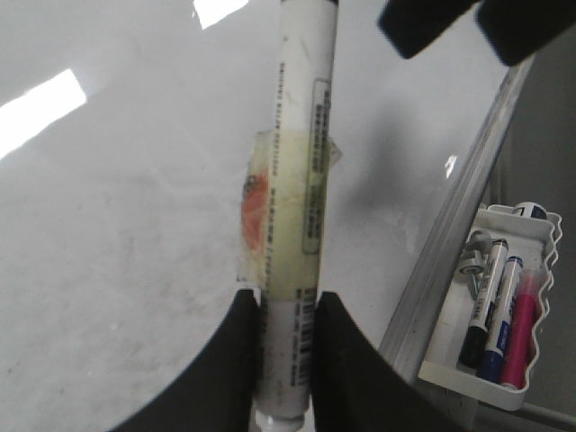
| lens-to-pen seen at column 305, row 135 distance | 4.0 inches. |
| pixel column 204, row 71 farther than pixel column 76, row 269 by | 2.7 inches. |
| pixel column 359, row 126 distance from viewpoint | 10.6 inches. |
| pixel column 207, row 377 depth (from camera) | 2.9 inches. |
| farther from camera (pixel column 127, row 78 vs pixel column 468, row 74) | Pixel column 468, row 74. |
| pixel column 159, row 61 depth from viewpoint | 8.2 inches. |
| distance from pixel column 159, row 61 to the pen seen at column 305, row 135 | 5.3 inches. |
